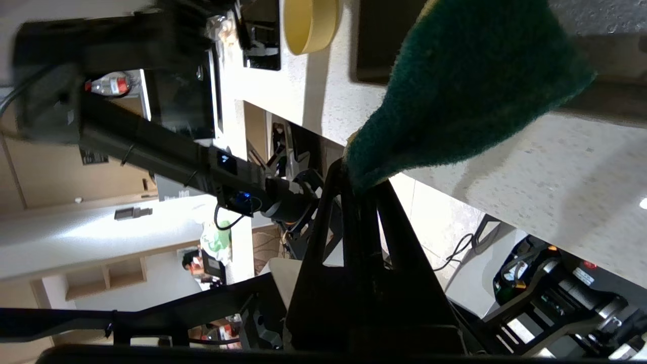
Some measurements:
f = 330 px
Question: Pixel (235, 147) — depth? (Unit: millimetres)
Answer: 1364 millimetres

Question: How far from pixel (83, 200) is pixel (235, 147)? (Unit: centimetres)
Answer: 260.3 centimetres

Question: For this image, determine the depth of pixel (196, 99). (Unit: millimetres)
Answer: 1364 millimetres

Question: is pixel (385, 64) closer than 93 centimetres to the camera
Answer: Yep

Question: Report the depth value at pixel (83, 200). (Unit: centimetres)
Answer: 308.9 centimetres

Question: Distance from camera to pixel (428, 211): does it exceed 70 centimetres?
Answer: Yep

